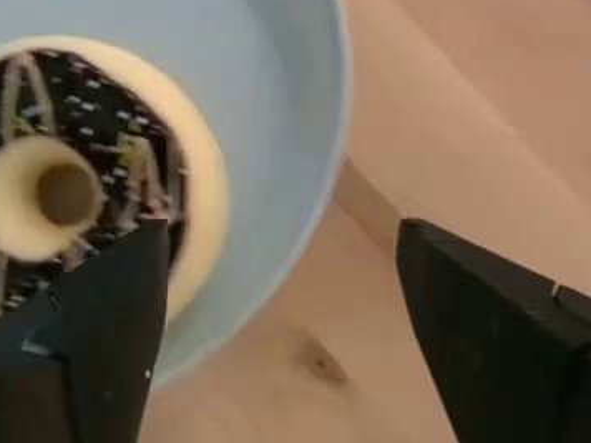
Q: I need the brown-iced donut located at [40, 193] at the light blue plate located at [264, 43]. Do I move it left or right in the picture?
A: right
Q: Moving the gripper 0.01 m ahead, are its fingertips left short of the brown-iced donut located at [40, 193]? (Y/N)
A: Y.
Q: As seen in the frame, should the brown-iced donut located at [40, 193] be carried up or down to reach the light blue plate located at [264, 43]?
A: up
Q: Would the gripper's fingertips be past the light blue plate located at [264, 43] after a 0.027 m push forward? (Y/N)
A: N.
